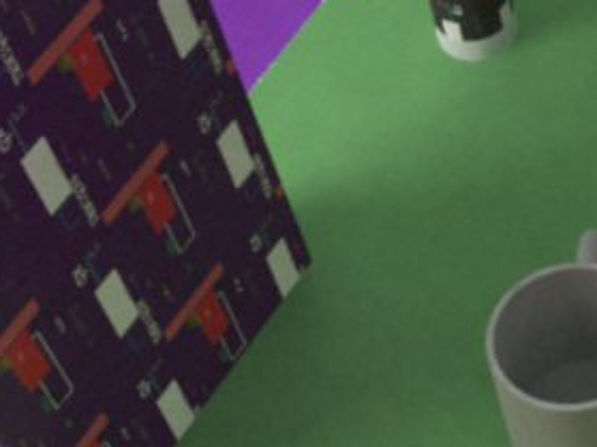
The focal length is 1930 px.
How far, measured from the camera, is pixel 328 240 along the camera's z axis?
38.44 inches

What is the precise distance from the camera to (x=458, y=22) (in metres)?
1.004

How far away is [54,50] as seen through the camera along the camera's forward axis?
752 millimetres

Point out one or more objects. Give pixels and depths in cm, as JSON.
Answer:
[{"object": "box", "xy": [28, 170], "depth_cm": 76.4}]

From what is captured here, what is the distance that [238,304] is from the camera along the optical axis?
3.039 feet

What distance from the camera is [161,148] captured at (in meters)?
0.831

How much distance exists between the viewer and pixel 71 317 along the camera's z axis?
0.821 meters

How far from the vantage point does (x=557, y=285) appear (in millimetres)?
846
